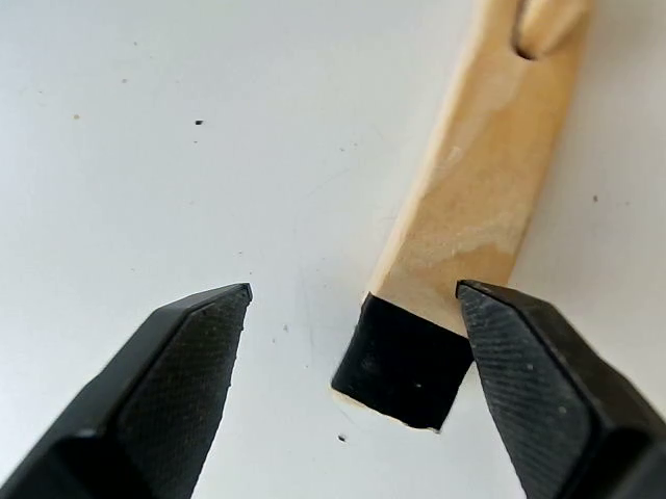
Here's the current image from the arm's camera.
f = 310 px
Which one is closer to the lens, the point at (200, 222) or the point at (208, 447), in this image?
the point at (208, 447)
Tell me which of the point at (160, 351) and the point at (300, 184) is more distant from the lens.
the point at (300, 184)
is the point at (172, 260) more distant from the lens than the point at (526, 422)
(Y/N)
Y
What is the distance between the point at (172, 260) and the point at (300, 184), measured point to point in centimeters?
roughly 5.4 centimeters
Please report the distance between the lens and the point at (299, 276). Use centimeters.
roughly 11.3 centimeters
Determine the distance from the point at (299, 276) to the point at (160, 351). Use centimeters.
roughly 5.8 centimeters
